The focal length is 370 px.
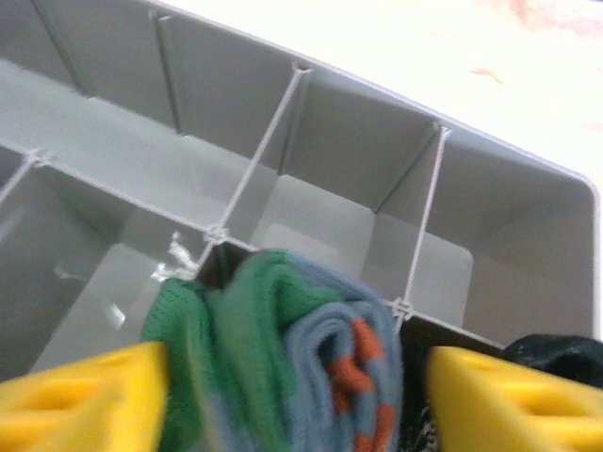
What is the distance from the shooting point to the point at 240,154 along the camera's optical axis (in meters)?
0.21

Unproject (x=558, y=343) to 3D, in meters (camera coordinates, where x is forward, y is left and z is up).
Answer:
(0.085, -0.061, -0.026)

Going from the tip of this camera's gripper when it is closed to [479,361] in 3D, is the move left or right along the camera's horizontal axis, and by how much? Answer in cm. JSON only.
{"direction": "right", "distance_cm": 4.0}

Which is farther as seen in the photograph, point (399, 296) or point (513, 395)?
point (399, 296)

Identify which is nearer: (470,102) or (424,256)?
(424,256)

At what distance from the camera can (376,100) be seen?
153 millimetres

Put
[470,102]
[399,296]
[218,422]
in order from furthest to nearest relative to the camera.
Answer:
[470,102] → [399,296] → [218,422]

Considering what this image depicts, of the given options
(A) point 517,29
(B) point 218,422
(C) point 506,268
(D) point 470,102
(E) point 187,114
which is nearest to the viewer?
(B) point 218,422

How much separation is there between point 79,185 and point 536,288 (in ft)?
0.57

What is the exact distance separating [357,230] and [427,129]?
0.227 feet

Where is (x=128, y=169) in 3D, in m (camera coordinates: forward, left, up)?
(0.202, 0.091, 0.032)

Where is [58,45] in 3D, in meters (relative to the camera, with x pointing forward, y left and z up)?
(0.185, 0.120, 0.093)

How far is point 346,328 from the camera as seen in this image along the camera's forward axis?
0.08m

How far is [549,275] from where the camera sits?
0.14m

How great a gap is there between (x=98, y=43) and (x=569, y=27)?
365 mm

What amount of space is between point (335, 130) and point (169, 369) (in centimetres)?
12.7

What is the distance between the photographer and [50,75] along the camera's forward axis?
0.21 meters

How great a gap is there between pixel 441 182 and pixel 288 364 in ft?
0.44

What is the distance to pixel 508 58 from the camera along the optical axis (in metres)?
0.29

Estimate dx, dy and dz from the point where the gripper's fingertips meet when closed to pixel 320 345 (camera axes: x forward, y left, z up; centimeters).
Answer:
(-1.2, -0.5, 0.9)

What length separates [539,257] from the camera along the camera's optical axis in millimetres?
154

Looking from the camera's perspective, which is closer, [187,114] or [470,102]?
[187,114]

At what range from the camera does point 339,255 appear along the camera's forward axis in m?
0.20

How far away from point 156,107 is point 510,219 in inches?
7.65

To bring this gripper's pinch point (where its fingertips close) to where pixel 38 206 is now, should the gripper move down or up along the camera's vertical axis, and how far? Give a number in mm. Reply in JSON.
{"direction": "up", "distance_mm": 42}

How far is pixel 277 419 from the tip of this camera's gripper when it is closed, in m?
0.02

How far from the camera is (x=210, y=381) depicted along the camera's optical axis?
7.4 cm
